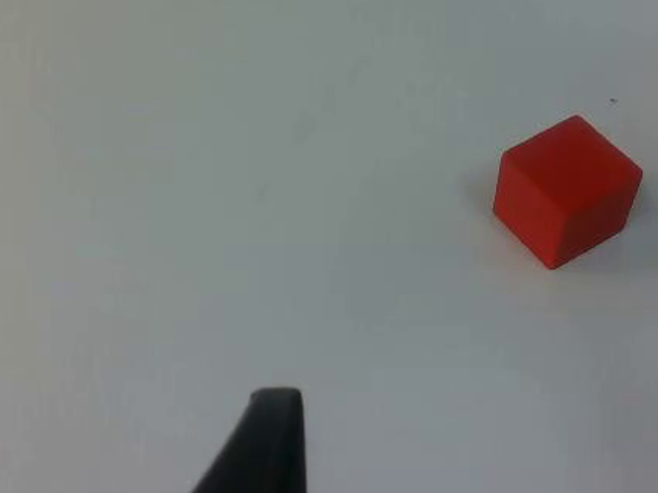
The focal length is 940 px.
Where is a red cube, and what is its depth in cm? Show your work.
Pixel: (567, 190)
Edges: (516, 237), (609, 143)
Span in the image = √((609 - 516)² + (237 - 143)²) = 132 px
Real span ≈ 6.6 cm
Distance = focal length × real span / span in the image = 940 × 6.6 / 132 = 47.0 cm
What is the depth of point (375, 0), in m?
0.621
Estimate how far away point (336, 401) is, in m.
0.432
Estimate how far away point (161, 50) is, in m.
0.594
